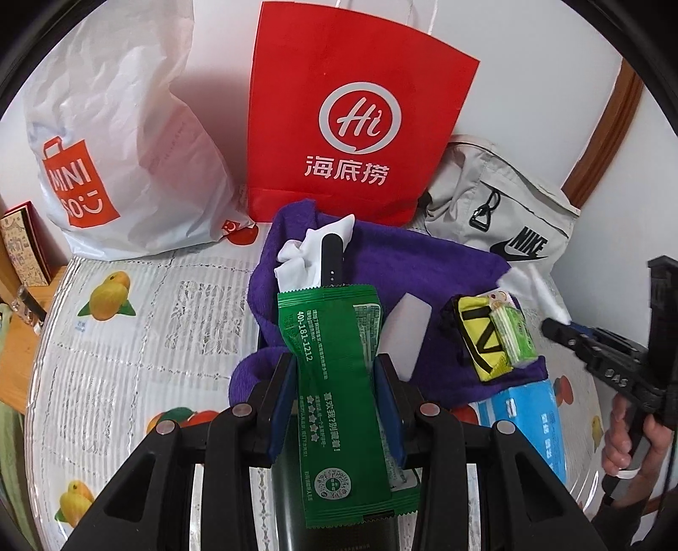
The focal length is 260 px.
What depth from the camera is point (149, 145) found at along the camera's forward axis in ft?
0.46

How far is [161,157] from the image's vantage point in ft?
0.52

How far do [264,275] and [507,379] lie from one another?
0.29 meters

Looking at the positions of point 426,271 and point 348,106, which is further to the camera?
point 426,271

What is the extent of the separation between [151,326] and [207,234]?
11.9 centimetres

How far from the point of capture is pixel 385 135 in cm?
23.8

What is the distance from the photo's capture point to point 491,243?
339 mm

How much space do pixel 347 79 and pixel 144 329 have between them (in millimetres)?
312

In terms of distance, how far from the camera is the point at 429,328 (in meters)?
0.28

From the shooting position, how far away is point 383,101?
204 mm

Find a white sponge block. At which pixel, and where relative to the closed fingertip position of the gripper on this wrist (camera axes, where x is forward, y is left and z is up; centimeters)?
(409,331), offset (8.1, -6.3, 0.4)

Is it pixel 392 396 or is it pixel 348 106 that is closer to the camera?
pixel 392 396

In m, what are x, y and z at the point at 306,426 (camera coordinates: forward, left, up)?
(0.107, 0.013, -0.060)

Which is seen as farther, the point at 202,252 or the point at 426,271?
the point at 426,271

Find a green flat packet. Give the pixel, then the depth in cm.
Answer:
[339,382], 11.7 cm

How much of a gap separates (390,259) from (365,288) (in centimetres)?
19.9

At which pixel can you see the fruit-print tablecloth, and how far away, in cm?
[127,339], 19.6 cm

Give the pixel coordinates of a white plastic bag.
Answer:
(114, 140)

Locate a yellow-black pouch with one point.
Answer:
(479, 335)

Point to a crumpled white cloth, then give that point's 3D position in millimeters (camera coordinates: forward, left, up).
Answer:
(314, 250), at (246, 20, 42)

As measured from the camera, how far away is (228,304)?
0.814ft

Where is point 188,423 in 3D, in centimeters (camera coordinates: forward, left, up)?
(17.5, 12.3, -10.9)

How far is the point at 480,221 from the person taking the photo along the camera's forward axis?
0.32m
